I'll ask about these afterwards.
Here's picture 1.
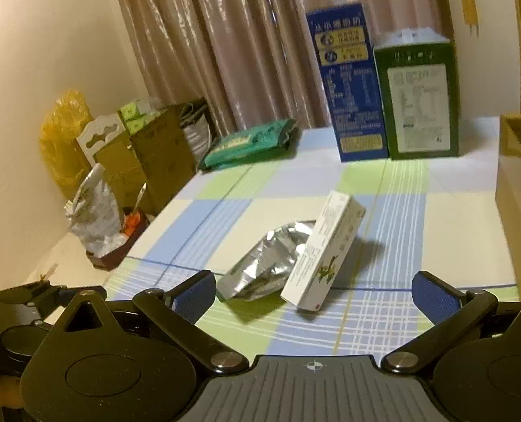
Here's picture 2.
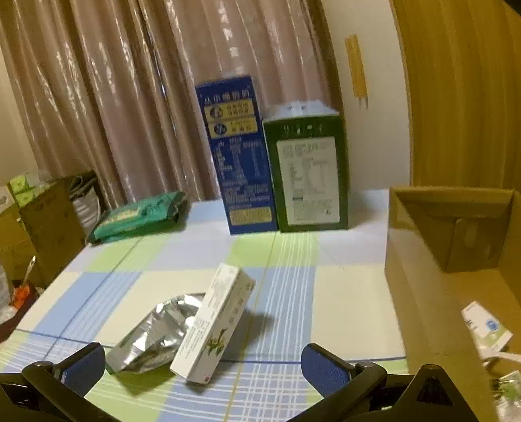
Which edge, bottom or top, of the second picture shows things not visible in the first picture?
top
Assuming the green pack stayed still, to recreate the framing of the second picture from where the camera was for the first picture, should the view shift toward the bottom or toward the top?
toward the top
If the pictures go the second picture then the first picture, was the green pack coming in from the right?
no
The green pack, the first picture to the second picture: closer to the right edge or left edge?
left edge
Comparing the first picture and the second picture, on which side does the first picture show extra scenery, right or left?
left
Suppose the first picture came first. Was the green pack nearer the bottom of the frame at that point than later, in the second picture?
no
